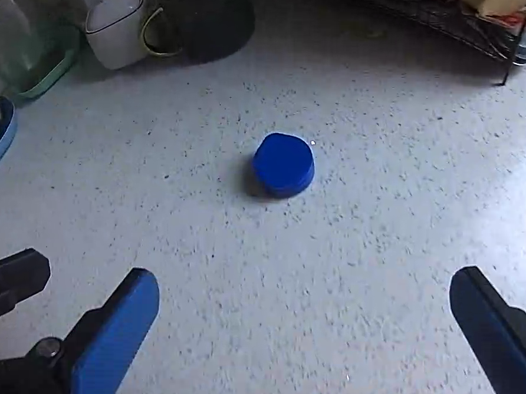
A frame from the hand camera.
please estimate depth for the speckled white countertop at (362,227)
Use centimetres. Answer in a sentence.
The speckled white countertop at (362,227) appears at a camera distance of 24.5cm.
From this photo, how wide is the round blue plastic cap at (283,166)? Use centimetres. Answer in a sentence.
The true width of the round blue plastic cap at (283,166) is 4.6cm.
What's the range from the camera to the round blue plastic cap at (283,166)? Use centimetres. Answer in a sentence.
The camera sees the round blue plastic cap at (283,166) at a depth of 25.0cm.
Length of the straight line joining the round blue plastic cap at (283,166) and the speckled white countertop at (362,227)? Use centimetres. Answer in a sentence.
From the round blue plastic cap at (283,166) to the speckled white countertop at (362,227) it is 6.9cm.
